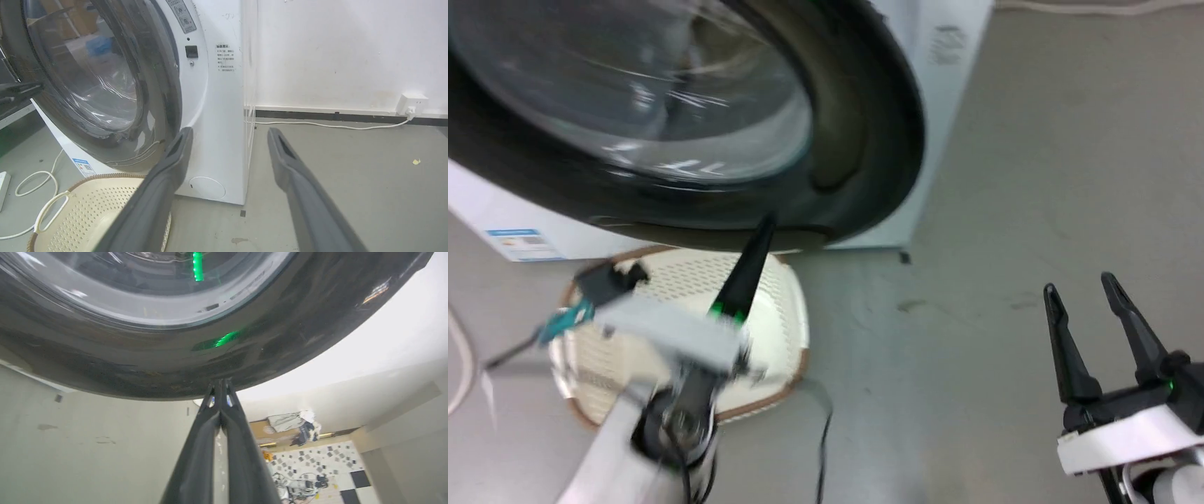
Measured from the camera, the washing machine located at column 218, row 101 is 0.37 m away.
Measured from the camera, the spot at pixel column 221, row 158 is 0.47 m away.
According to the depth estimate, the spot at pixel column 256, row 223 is 0.56 m from the camera.
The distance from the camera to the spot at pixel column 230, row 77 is 0.34 m.
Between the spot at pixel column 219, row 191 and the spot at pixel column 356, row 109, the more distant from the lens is the spot at pixel column 356, row 109.
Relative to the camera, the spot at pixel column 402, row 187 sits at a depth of 0.60 m.
